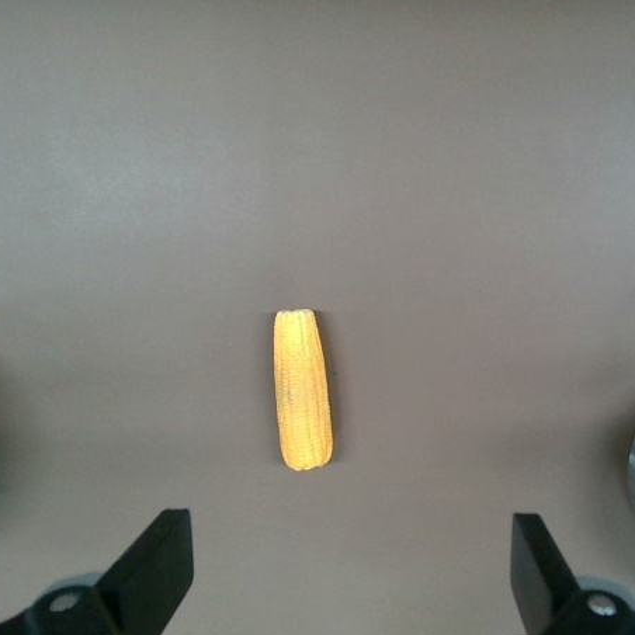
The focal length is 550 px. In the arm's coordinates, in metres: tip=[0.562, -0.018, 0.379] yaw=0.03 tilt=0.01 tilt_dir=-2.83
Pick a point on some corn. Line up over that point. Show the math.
Corn: at (299, 371)
Where the gripper would land: (381, 343)
Error right in the picture ≈ -0.074 m
Error up in the picture ≈ -0.020 m
Picture right, in the arm's axes = (cos(yaw), sin(yaw)) = (cos(0.03), sin(0.03)) = (1.000, 0.030)
Picture up, in the arm's axes = (-sin(yaw), cos(yaw)) = (-0.030, 1.000)
Move = error right * picture right + error up * picture up = -0.074 * (1.000, 0.030) + (-0.020) * (-0.030, 1.000) = (-0.073, -0.022) m
Goal = tip + move = (0.562, -0.018) + (-0.073, -0.022) = (0.489, -0.040) m
Length of the move = sqrt((-0.073)^2 + (-0.022)^2) = 0.076 m
Already lined up (within 0.02 m)? 0.076 >= 0.02, so no
